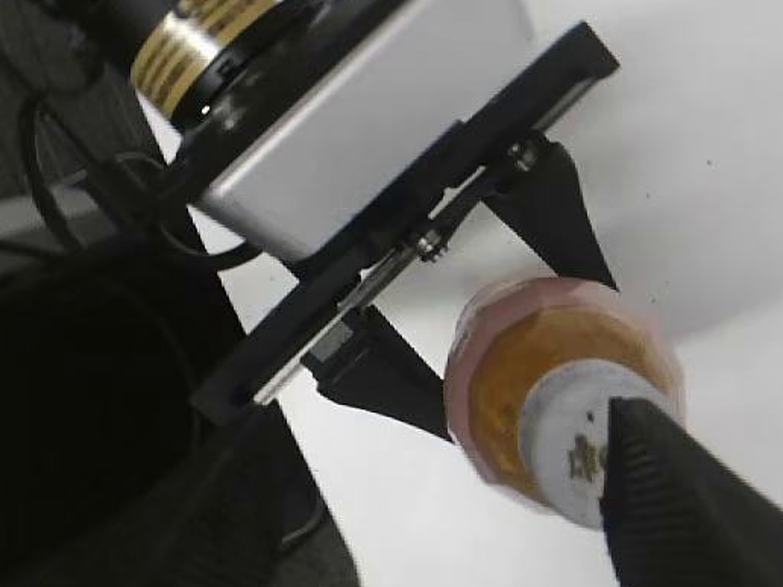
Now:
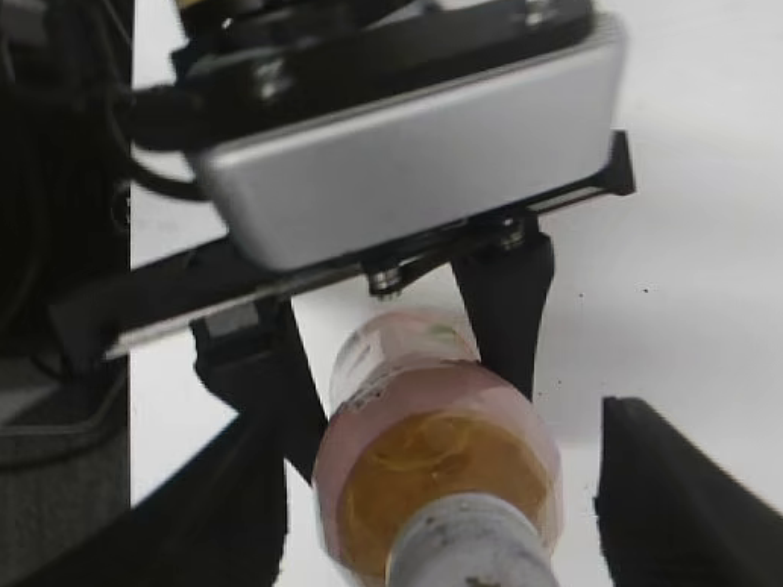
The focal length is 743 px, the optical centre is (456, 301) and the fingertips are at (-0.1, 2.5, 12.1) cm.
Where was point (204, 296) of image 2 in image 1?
[300, 331]
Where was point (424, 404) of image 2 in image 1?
[505, 322]
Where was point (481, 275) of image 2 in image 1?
[516, 203]
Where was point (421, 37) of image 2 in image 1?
[328, 23]
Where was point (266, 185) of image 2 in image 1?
[261, 194]
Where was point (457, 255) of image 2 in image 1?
[483, 195]
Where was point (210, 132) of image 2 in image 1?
[201, 178]
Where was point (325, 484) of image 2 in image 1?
[458, 428]
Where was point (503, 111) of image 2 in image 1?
[418, 41]
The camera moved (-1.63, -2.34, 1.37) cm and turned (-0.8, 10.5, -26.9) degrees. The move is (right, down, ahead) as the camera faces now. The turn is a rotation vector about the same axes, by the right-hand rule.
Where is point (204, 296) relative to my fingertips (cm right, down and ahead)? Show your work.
Same point in image 1: (300, 331)
Lens distortion: small
With the camera's turn undone = (300, 331) rotated by (0.8, -10.5, 26.9) degrees = (162, 212)
Shift in y = 212 − 296 = -84 px
Pixels from centre = 212 − 301 = -89 px
Depth = (focal length × move down − pixels from centre × move ahead) ÷ shift = (743 × (-2.34) − (-89) × 1.37) ÷ (-84) = (-1738.62 − (-121.93)) ÷ (-84) = -1616.69 ÷ (-84) = 19.2 cm
Right of the camera = (x − centre x) × depth ÷ focal length = (204 − 456) × 19.2 ÷ 743 = -6.5 cm
Down from the camera = (y − centre y) × depth ÷ focal length = (296 − 301) × 19.2 ÷ 743 = -0.1 cm
From the fingertips = (right, down, depth) − fingertips = (-6.5, -0.1, 19.2) − (-0.1, 2.5, 12.1) = (-6.4, -2.6, 7.1) cm
Between the fingers? no
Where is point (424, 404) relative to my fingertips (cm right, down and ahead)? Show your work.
Same point in image 1: (505, 322)
Lens distortion: small
With the camera's turn undone = (505, 322) rotated by (0.8, -10.5, 26.9) degrees = (361, 300)
Shift in y = 300 − 404 = -104 px
Pixels from centre = 300 − 301 = -1 px
Depth = (focal length × move down − pixels from centre × move ahead) ÷ shift = (743 × (-2.34) − (-1) × 1.37) ÷ (-104) = (-1738.62 − (-1.37)) ÷ (-104) = -1737.25 ÷ (-104) = 16.7 cm
Right of the camera = (x − centre x) × depth ÷ focal length = (424 − 456) × 16.7 ÷ 743 = -0.7 cm
Down from the camera = (y − centre y) × depth ÷ focal length = (404 − 301) × 16.7 ÷ 743 = 2.3 cm
From the fingertips = (right, down, depth) − fingertips = (-0.7, 2.3, 16.7) − (-0.1, 2.5, 12.1) = (-0.6, -0.2, 4.6) cm
Between the fingers? no
